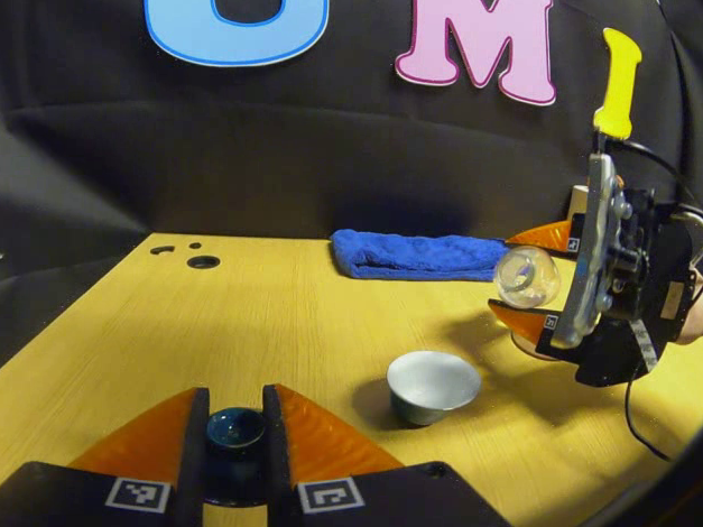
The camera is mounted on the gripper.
Operator: Quick one: depth of the spot at pixel x=10, y=34? Tell me briefly.
Robot: 0.267 m, roughly.
Operator: For this photo, is the spot at pixel x=449, y=445 or the spot at pixel x=443, y=216 closer to the camera? Tell me briefly.
Robot: Looks like the spot at pixel x=449, y=445.
Operator: camera to the spot at pixel x=200, y=360 distance pls
Answer in a sentence.
Robot: I'd say 0.328 m.
Operator: Give me the depth of the spot at pixel x=88, y=127. Tell me briefly.
Robot: Depth: 0.436 m.
